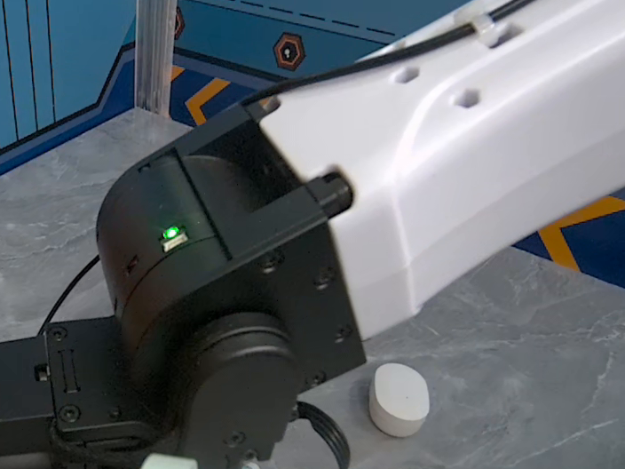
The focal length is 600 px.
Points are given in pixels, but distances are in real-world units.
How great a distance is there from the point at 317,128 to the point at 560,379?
501mm

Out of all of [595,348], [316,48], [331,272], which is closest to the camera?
[331,272]

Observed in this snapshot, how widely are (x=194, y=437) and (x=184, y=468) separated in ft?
0.242

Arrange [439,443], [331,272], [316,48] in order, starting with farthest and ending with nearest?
[316,48]
[439,443]
[331,272]

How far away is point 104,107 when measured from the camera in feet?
3.016

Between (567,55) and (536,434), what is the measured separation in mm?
433

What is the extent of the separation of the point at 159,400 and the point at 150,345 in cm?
2.3

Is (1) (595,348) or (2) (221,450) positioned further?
(1) (595,348)

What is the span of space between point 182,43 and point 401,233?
852 millimetres

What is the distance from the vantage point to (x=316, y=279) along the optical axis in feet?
0.555

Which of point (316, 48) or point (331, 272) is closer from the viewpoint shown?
point (331, 272)

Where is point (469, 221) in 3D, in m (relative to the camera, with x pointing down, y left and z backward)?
(-0.001, -0.037, -0.188)

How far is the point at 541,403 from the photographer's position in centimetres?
58.9

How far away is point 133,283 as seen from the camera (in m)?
0.172

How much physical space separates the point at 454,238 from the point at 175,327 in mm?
78

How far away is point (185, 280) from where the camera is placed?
0.527ft

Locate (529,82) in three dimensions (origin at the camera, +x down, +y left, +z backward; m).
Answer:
(-0.033, -0.047, -0.183)

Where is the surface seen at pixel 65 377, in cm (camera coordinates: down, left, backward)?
(4.4, 8.1, -18.5)

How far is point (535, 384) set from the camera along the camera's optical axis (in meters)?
0.607

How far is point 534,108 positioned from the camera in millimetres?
182

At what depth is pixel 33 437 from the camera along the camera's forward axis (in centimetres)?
17.4

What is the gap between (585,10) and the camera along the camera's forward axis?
19.4cm
